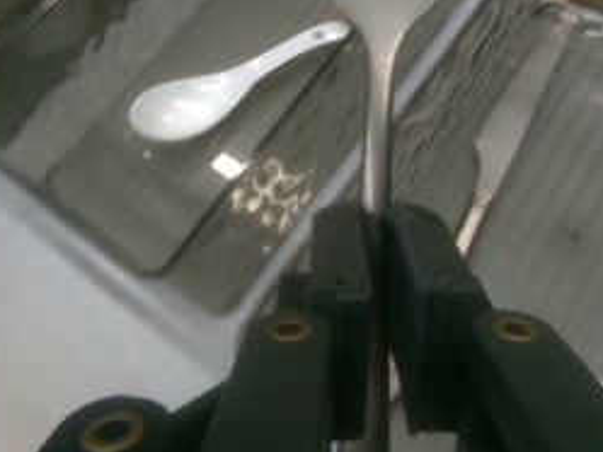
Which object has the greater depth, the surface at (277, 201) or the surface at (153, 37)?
The surface at (153, 37).
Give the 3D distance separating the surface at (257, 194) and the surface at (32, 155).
About 7.2 inches.
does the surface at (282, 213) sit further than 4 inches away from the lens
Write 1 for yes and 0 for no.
1
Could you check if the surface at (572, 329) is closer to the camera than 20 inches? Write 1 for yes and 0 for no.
1
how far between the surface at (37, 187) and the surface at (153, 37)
About 4.6 inches.
